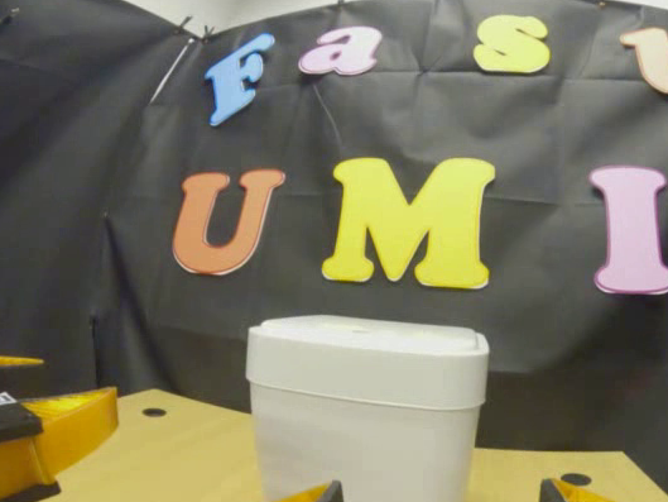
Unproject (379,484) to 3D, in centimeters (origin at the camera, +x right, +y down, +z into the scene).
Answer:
(2.4, 20.3, 26.5)

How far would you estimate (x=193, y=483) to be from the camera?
49.7 cm

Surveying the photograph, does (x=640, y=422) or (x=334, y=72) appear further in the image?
(x=334, y=72)

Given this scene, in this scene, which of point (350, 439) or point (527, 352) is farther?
point (527, 352)

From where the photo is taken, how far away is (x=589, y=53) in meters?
0.740

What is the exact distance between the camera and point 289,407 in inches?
11.63

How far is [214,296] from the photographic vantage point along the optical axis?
0.935 meters

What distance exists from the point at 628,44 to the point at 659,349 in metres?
0.846

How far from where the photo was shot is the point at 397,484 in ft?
0.857

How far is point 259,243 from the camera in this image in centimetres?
93.3

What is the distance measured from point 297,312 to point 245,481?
0.419m

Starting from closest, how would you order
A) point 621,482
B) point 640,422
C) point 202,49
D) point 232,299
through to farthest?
1. point 621,482
2. point 640,422
3. point 232,299
4. point 202,49

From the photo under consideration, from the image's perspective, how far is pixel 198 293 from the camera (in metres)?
0.952

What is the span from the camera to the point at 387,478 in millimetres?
264

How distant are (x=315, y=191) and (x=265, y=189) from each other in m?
0.132

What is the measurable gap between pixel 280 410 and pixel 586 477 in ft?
1.792

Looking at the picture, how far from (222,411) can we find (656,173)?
3.624 feet

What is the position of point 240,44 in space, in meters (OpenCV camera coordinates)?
(-0.372, -0.792, 1.186)

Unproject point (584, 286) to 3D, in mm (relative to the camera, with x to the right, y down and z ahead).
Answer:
(446, 62, 628)

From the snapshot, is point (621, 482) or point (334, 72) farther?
point (334, 72)

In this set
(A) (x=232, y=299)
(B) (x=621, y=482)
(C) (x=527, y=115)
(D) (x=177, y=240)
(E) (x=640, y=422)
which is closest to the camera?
(B) (x=621, y=482)

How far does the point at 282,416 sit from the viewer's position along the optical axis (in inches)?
11.72

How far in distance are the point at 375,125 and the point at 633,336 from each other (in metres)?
0.747
